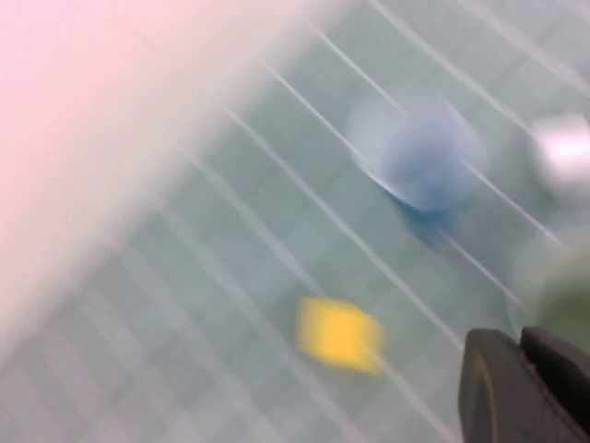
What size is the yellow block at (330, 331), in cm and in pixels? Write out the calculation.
Real size ≈ 6.7 cm
Edge pixels: (298, 325), (381, 342)
Size in the image = √((381 - 298)² + (342 - 325)²) = 85 px
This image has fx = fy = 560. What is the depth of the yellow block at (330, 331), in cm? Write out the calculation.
Distance = focal length · real size / size in the image = 560 · 6.7 / 85 = 44.1 cm
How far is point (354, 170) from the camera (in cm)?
47.9
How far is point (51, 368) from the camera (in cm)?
49.7
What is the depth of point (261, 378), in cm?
44.2
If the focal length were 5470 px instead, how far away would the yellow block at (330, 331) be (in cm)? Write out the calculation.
Distance = focal length · real size / size in the image = 5470 · 6.7 / 85 = 431.2 cm
